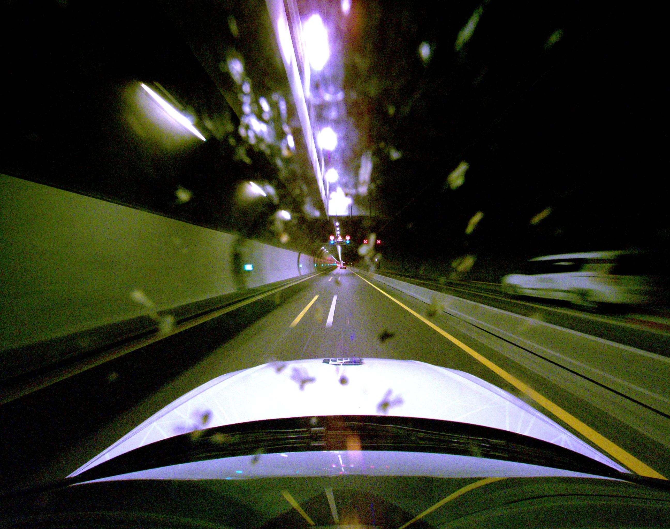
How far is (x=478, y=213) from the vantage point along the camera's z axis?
17.2 metres

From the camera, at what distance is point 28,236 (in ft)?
15.7

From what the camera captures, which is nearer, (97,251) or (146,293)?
(97,251)

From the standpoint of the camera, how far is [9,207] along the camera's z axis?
4.48m

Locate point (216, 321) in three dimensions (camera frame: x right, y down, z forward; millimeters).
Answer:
(-3381, 1583, 6899)

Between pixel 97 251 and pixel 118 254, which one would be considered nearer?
pixel 97 251

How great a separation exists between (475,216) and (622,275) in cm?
1135

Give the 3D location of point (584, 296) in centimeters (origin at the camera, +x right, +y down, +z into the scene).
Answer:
(753, 101, 772)

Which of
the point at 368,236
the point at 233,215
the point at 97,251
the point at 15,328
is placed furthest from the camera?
the point at 368,236

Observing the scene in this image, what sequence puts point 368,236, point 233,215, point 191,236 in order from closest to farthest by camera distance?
point 191,236
point 233,215
point 368,236

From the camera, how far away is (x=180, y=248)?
9.23 m

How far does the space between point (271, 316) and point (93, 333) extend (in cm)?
385

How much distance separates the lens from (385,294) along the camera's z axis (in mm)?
12554

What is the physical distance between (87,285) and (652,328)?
1280 cm

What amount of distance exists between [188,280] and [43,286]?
184 inches

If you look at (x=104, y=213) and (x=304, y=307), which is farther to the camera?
(x=304, y=307)

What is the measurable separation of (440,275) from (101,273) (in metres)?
27.3

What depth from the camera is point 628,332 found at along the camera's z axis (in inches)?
210

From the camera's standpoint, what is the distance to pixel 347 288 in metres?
16.1

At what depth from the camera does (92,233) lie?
5992mm

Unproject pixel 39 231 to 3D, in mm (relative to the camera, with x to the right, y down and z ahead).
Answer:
(-5952, -614, 4974)

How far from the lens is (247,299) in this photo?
11.2 m

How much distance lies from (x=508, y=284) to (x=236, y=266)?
44.3ft
